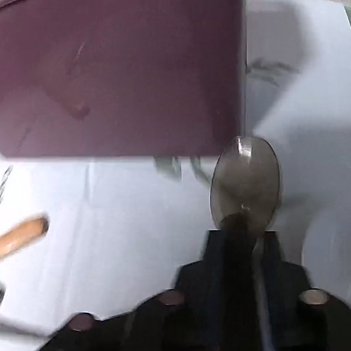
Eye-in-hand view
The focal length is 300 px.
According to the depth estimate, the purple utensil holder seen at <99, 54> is 10.2 centimetres from the camera.
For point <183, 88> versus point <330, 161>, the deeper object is point <330, 161>.
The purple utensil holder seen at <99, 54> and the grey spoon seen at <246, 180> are 8.1 centimetres apart.
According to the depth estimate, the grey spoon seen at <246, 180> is 12.9 centimetres from the camera.
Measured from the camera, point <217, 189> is 13.5 centimetres away.
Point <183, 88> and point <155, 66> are 1.5 centimetres apart.
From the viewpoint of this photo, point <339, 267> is 11.1 centimetres away.
